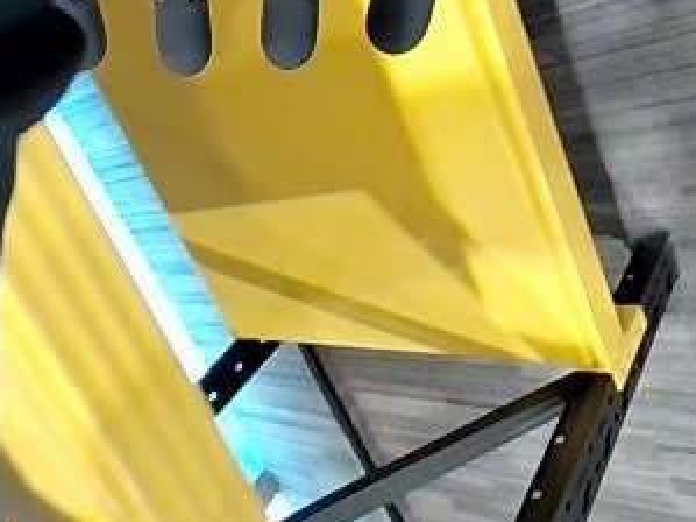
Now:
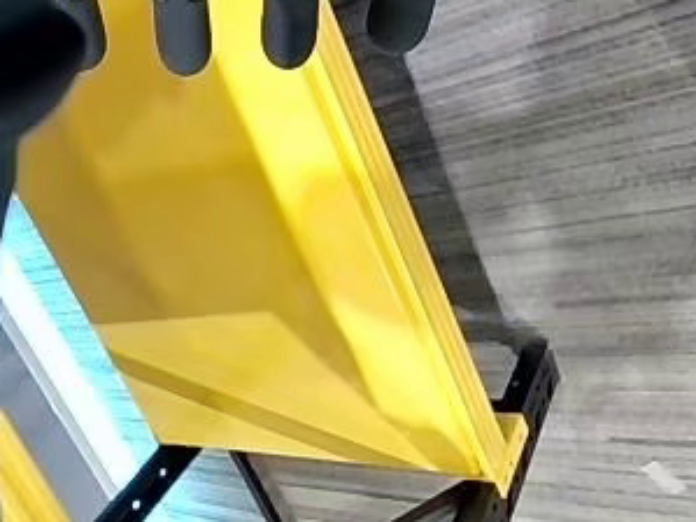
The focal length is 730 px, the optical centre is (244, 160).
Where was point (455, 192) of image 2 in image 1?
[574, 62]
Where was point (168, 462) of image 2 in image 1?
[244, 357]
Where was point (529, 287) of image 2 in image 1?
[653, 171]
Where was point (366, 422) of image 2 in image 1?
[466, 311]
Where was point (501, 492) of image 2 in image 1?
[617, 385]
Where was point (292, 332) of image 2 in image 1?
[386, 208]
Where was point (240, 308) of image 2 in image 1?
[328, 184]
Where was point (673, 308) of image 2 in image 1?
out of view
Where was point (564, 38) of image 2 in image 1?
out of view
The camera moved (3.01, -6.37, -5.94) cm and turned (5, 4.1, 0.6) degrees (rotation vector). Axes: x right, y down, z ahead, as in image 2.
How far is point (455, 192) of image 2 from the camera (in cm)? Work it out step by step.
Same point in image 1: (574, 62)
Lens distortion: small
Corrected for the turn = (574, 62) rotated by (-5, -4.1, -0.6) degrees = (510, 125)
Shift in y = 125 - 192 = -67 px
Pixels from centre = 125 - 160 = -35 px
Depth = (focal length · move down - pixels from centre · move ahead) / shift = (730 · (-6.37) - (-35) · (-5.94)) / (-67) = (-4650.1 - 207.9) / (-67) = -4858 / (-67) = 72.5 cm
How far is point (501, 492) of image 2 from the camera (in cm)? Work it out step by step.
Same point in image 1: (617, 385)
Lens distortion: small
Corrected for the turn = (617, 385) rotated by (-5, -4.1, -0.6) degrees = (566, 444)
Shift in x = 566 - 501 = 65 px
Pixels from centre = 566 - 244 = 322 px
Depth = (focal length · move right - pixels from centre · move ahead) / shift = (730 · 3.01 - 322 · (-5.94)) / 65 = (2197.3 - (-1912.68)) / 65 = 4109.98 / 65 = 63.2 cm
